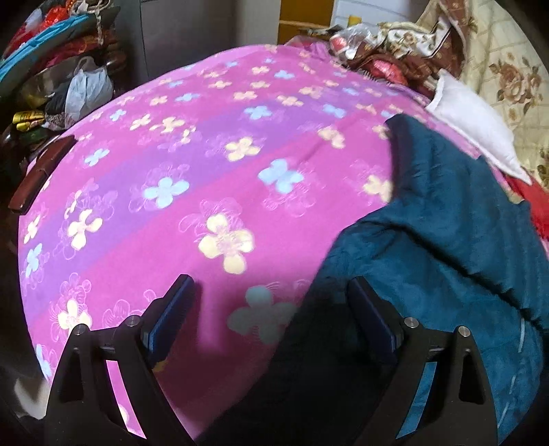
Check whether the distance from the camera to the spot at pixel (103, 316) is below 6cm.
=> No.
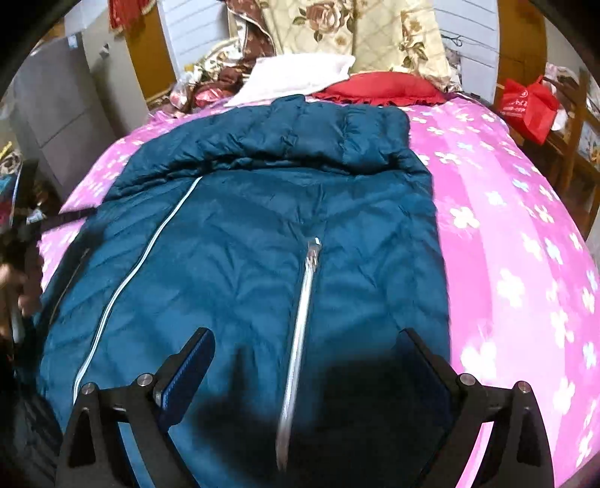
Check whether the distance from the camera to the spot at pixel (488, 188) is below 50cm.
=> Yes.
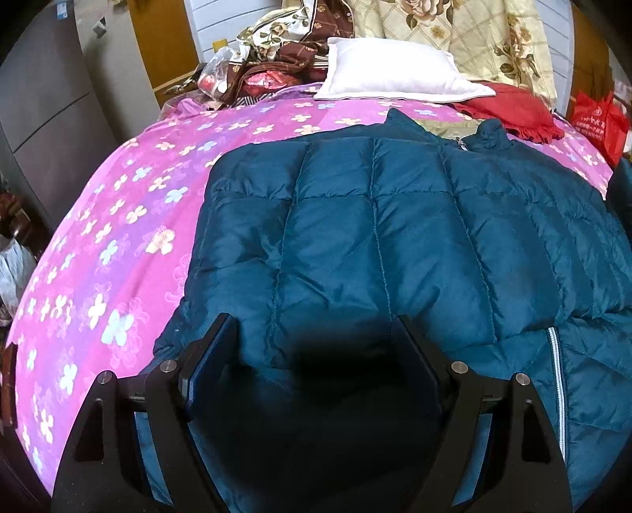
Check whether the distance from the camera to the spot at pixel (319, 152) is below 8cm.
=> No.
